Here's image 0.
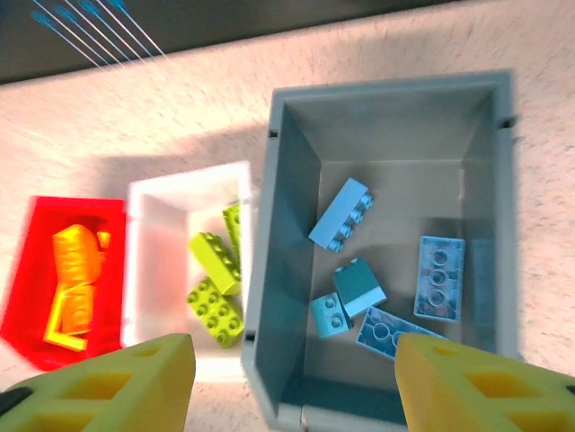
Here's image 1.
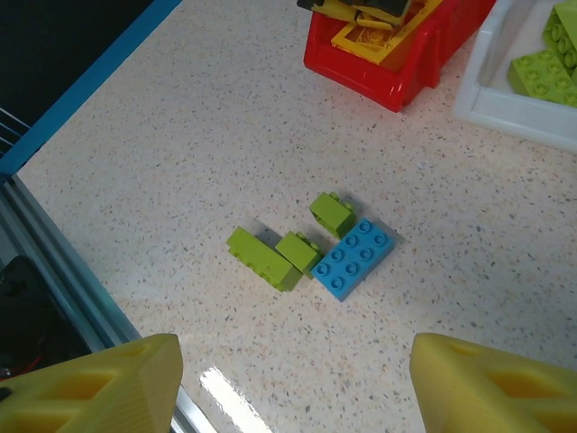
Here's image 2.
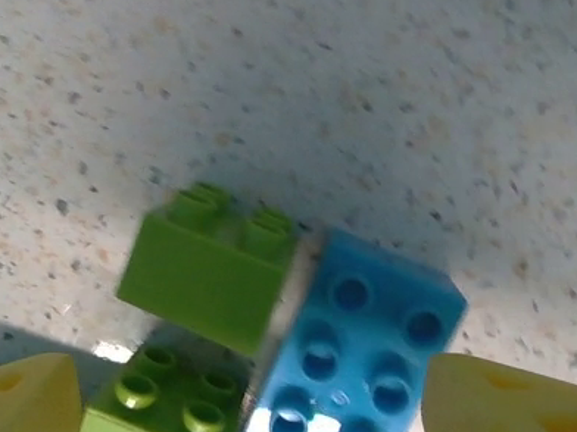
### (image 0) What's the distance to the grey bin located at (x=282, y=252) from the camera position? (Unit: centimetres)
That's 25.3 cm.

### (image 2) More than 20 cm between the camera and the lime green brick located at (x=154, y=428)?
No

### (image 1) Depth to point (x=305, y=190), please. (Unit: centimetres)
I'd say 33.9 cm.

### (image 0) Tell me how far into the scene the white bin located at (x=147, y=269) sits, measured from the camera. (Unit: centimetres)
It's about 31.6 cm away.

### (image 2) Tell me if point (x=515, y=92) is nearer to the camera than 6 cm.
No

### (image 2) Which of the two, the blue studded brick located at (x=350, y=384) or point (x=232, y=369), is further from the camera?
Farther: point (x=232, y=369)

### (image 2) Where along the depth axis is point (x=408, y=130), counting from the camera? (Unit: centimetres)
Its depth is about 13.8 cm.

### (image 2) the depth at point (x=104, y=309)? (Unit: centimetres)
15.1 cm from the camera.

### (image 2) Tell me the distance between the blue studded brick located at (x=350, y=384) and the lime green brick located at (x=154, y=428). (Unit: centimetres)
approx 4.2 cm

